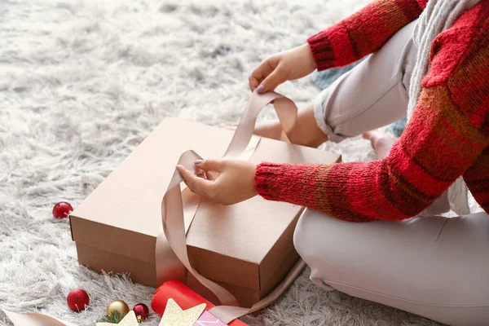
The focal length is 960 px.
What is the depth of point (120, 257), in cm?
187.8
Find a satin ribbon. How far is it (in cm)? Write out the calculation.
Position in the image: (183, 217)
Edge pixels: (209, 311), (253, 91)
Apparent span = sqrt((253 - 209)**2 + (311 - 91)**2) = 224 px
Physical span ~ 41.9 cm
Distance = focal length * physical span / apparent span = 960 * 41.9 / 224 = 179.6 cm
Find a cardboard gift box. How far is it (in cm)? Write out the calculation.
Position in the image: (212, 231)
Edge pixels: (72, 213), (297, 218)
Apparent span = sqrt((297 - 72)**2 + (218 - 213)**2) = 225 px
Physical span ~ 43.1 cm
Distance = focal length * physical span / apparent span = 960 * 43.1 / 225 = 183.9 cm
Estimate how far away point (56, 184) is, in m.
2.153
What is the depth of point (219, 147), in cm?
200.3
